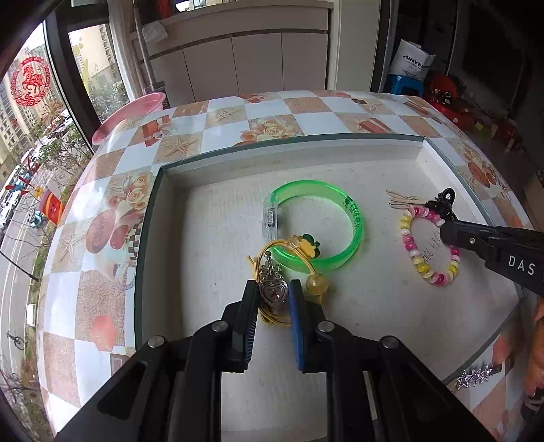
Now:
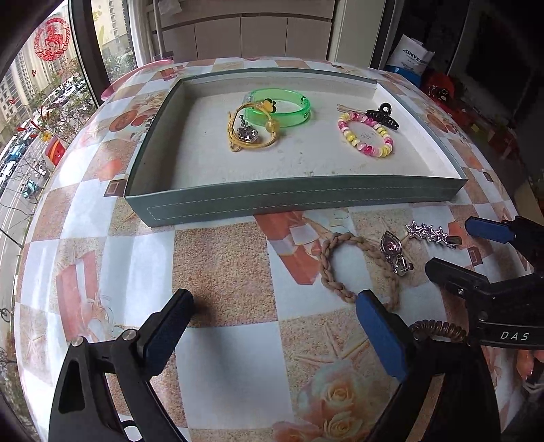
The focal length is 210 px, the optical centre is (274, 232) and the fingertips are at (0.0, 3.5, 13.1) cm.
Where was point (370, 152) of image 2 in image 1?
[442, 282]
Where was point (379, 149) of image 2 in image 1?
[449, 272]
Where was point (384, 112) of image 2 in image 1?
[446, 201]
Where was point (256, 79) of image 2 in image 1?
[270, 156]
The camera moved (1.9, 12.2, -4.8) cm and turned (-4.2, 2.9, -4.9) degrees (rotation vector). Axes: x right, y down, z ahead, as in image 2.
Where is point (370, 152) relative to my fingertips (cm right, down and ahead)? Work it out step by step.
Same point in image 1: (442, 282)
Lens distortion: too large to triangulate
Depth by eye: about 17.5 cm
Right of the camera: about 9.1 cm
Down from the camera: about -7.7 cm
Offset = (right, down, depth) - fingertips = (9.1, -7.7, 17.5) - (0.0, 3.5, 13.1) = (9.1, -11.2, 4.4) cm
Between the fingers? no
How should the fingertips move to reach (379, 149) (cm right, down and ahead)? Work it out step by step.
Same point in image 1: (449, 272)
Lens distortion: too large to triangulate
Depth by eye: about 17.5 cm
Right of the camera: about 10.3 cm
Down from the camera: about -8.2 cm
Offset = (right, down, depth) - fingertips = (10.3, -8.2, 17.5) - (0.0, 3.5, 13.1) = (10.3, -11.7, 4.4) cm
Between the fingers? no
